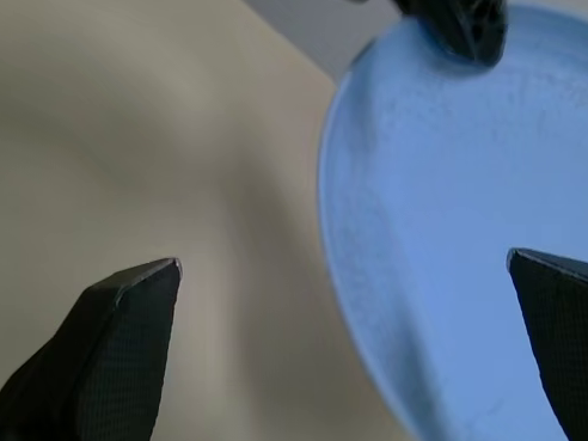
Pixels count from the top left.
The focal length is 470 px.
From the camera, how far is pixel (537, 29)? I need it in inches.
7.8
From the camera, how far is pixel (575, 36)? I need it in inches.
7.9
From the camera, how far is pixel (446, 139)? I need it in inches.
7.1
From the camera, how far is pixel (147, 427)? I need it in inches.
3.1
